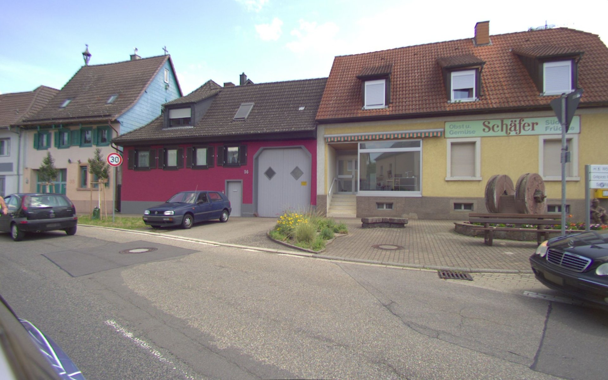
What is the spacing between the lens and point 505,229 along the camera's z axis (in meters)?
8.78

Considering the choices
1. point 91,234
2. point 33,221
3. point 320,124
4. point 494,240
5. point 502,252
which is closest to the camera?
point 502,252

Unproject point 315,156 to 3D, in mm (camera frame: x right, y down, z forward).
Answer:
(839, -1580, 16061)

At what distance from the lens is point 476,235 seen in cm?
941

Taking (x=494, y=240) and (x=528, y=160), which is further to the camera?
(x=528, y=160)

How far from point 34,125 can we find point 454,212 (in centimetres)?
2639

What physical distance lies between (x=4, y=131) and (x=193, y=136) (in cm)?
1724

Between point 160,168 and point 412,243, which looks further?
point 160,168

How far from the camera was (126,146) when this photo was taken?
19.6m

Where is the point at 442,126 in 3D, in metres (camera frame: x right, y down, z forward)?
(6.43, -2.71, 14.15)

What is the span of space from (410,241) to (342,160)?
31.7 ft

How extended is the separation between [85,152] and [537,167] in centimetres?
2555

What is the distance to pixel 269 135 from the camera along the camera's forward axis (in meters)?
16.2

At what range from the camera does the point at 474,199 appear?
44.7 ft

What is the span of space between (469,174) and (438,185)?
4.53ft

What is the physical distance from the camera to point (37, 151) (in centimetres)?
2262

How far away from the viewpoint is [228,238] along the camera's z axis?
9775 mm

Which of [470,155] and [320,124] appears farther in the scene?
[320,124]

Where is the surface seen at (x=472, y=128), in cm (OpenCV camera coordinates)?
(755, -256, 1378)

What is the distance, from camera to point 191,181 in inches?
722

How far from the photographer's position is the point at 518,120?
13.2m

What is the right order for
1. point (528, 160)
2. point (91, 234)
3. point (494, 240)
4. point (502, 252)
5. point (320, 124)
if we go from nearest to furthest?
point (502, 252) < point (494, 240) < point (91, 234) < point (528, 160) < point (320, 124)

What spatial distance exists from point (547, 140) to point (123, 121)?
76.3 feet
